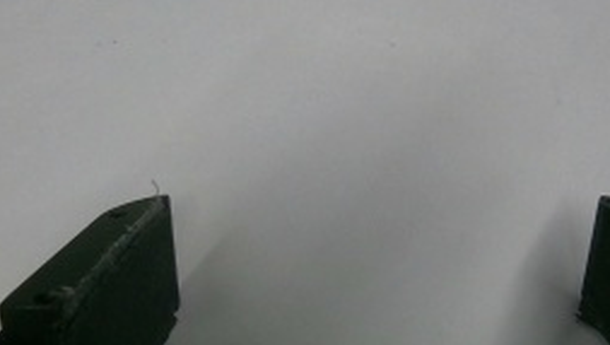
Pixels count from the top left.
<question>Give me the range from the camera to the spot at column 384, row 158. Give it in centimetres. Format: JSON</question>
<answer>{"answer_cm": 12}</answer>
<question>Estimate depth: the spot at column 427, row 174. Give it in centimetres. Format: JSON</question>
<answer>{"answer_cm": 12}</answer>
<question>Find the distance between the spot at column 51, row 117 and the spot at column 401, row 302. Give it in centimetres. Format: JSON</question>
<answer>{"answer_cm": 10}</answer>
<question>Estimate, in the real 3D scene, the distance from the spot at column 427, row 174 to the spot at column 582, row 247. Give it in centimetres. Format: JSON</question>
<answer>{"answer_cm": 4}</answer>
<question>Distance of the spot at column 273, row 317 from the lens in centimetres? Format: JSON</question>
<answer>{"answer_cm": 11}</answer>
